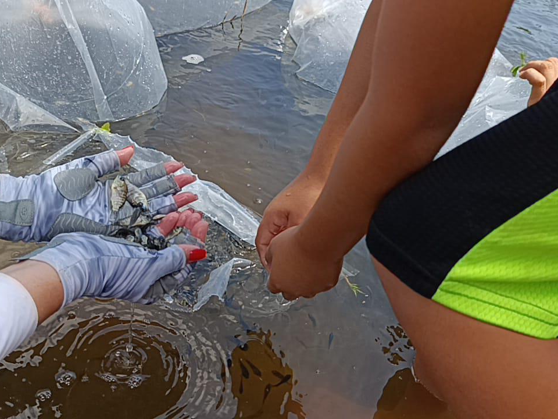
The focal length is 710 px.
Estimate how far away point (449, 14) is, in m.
0.349
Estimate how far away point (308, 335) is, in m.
0.613
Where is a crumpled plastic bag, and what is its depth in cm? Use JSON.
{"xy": [490, 102], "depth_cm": 84.2}
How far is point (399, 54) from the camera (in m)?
0.368
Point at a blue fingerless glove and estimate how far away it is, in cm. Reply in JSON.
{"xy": [78, 199], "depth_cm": 63.0}
